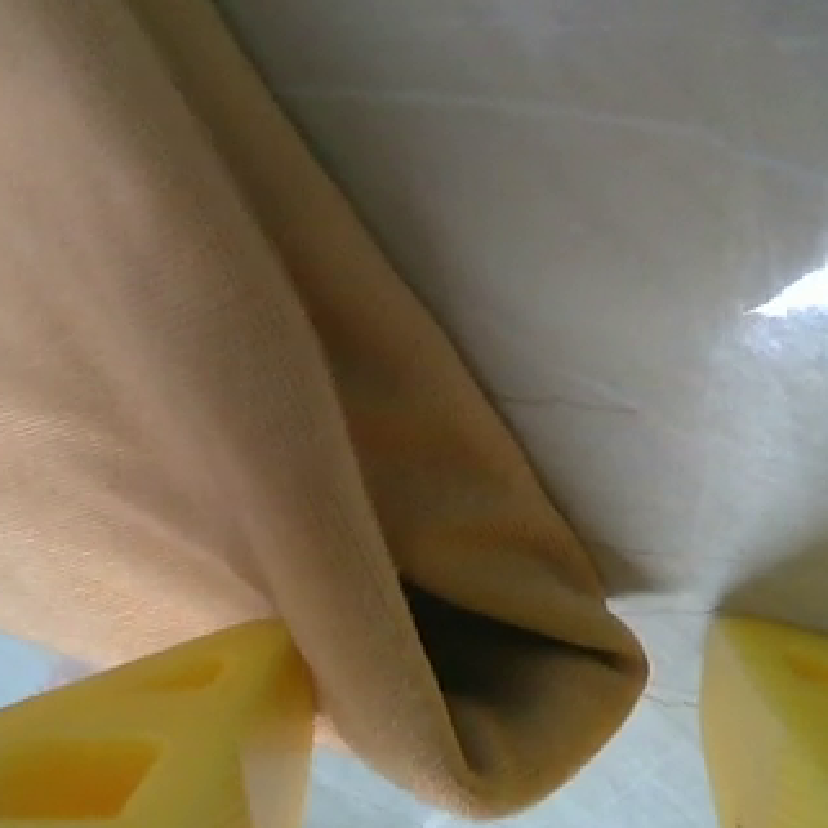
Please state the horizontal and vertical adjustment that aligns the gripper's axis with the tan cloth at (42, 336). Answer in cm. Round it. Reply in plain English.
The in-plane displacement from the gripper axis to the tan cloth at (42, 336) amounts to 4 cm left and 3 cm up.
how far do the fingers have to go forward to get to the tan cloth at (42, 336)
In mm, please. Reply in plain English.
To be level with the tan cloth at (42, 336), the gripper must still advance 16 mm.
